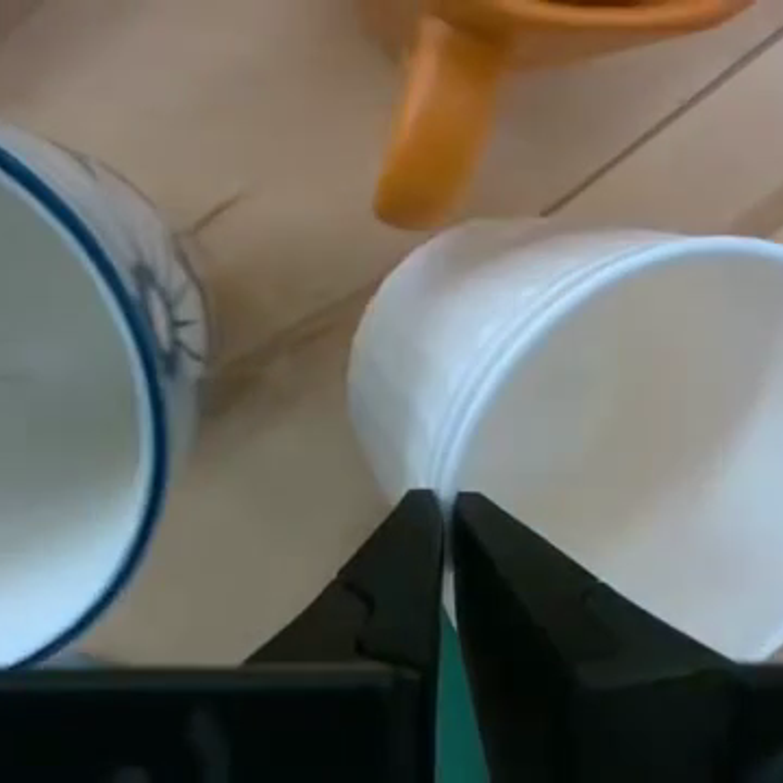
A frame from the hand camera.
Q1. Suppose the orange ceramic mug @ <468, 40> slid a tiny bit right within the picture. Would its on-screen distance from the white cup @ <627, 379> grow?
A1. No

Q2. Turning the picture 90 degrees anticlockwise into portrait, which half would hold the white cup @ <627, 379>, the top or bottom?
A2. Top

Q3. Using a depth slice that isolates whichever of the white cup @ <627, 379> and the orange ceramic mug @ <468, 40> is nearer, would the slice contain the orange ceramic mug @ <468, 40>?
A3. Yes

